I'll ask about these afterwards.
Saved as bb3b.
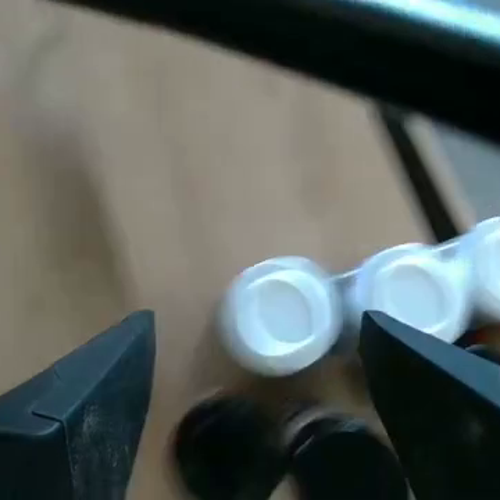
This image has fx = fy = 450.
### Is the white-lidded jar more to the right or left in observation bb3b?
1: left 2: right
2: right

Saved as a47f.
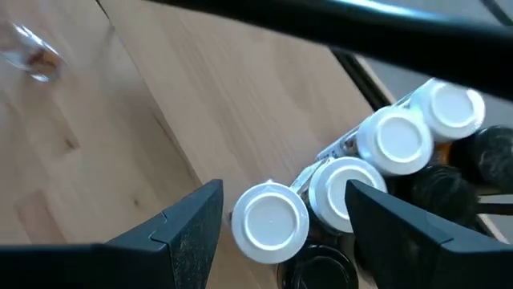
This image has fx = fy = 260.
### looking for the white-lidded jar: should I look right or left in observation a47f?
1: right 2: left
1: right

